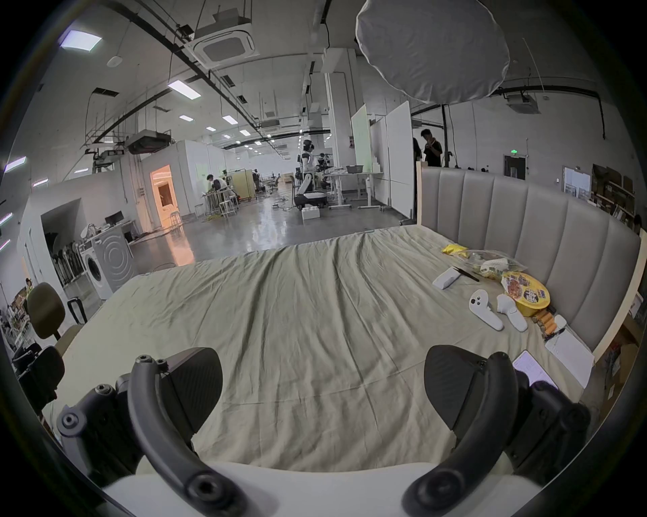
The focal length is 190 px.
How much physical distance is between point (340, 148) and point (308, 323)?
579.2cm

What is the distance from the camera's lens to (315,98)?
5289mm

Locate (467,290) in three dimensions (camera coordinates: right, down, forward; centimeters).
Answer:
(45.7, 10.1, 49.2)

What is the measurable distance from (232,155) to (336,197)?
4.778 meters

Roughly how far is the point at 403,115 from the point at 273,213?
3.512 meters

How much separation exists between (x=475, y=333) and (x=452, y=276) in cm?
23.9

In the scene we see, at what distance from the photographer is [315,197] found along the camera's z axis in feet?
12.811

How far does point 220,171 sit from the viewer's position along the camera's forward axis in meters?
6.067

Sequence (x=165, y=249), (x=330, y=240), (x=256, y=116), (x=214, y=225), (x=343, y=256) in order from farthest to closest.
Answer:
(x=256, y=116) > (x=214, y=225) > (x=165, y=249) > (x=330, y=240) > (x=343, y=256)

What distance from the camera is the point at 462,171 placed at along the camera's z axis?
647 mm

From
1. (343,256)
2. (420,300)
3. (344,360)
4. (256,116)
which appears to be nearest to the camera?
(344,360)

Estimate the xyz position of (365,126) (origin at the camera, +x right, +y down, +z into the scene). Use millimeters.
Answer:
(820, -2635, 3150)

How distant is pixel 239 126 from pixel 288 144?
89.24 inches

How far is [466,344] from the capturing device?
33.4cm

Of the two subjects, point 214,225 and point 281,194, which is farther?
point 281,194

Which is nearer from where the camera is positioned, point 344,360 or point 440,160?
point 344,360

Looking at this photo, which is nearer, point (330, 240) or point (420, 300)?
point (420, 300)

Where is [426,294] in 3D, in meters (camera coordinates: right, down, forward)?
(0.308, 0.106, 0.517)

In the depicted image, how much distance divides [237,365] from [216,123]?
8.316 meters

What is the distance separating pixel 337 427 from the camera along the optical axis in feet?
0.779

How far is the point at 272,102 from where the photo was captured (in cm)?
559.5

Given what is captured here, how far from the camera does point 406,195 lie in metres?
2.620

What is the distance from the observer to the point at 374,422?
23.7 cm
